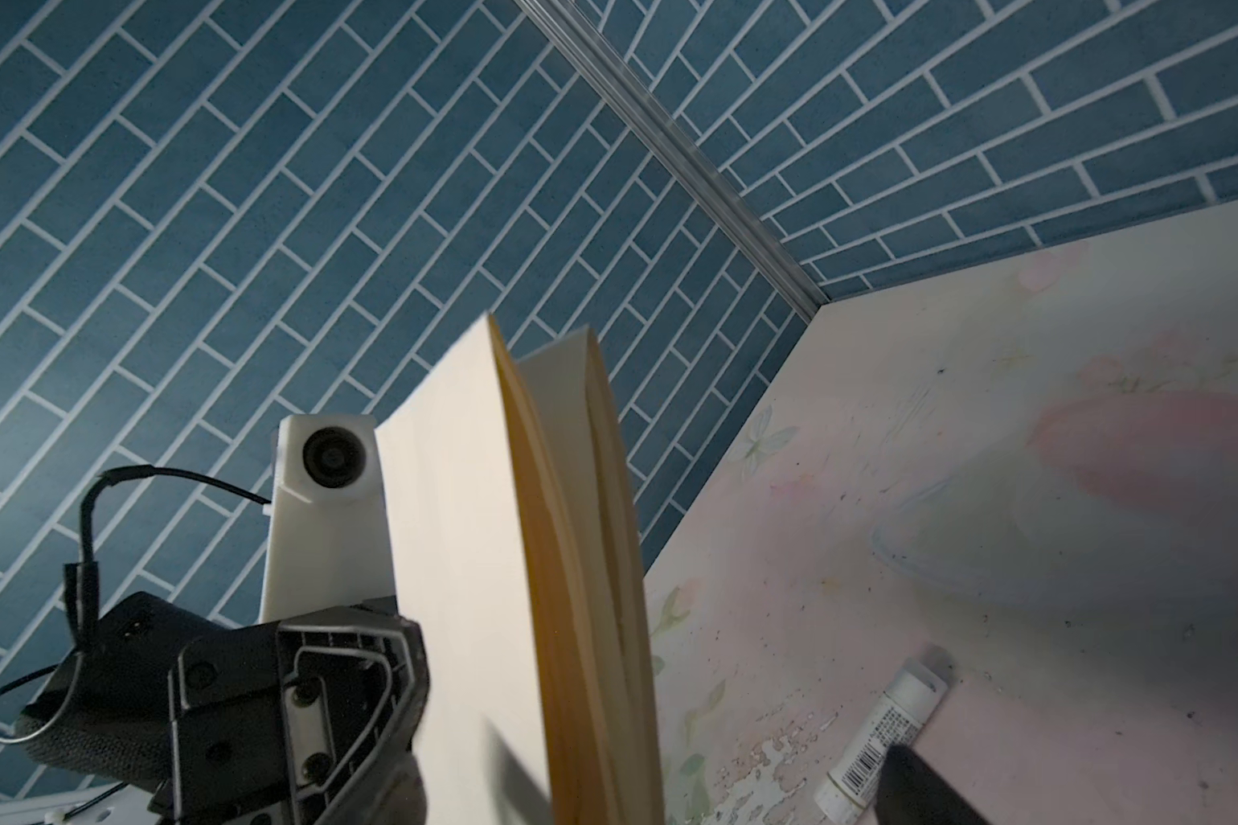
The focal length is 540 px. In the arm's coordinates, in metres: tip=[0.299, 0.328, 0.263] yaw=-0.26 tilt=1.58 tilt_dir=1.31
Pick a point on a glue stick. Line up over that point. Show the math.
Glue stick: at (847, 790)
Where the gripper would land: (637, 778)
Error right in the image ~ -0.067 m (as if seen from straight overhead; perspective puts the point's pixel right of the landing spot)
Error up in the image ~ 0.138 m (as if seen from straight overhead; perspective puts the point's pixel below the landing spot)
Image right, in the arm's axes = (cos(yaw), sin(yaw)) = (cos(-0.26), sin(-0.26)) = (0.966, -0.257)
Image up, in the arm's axes = (-sin(yaw), cos(yaw)) = (0.257, 0.966)
Move = error right * image right + error up * image up = -0.067 * (0.966, -0.257) + 0.138 * (0.257, 0.966) = (-0.029, 0.151) m
Target = tip + move = (0.299, 0.328) + (-0.029, 0.151) = (0.270, 0.479) m
Length of the move = sqrt((-0.029)**2 + 0.151**2) = 0.154 m
Lined up already (within 0.02 m)? 0.154 >= 0.02, so no
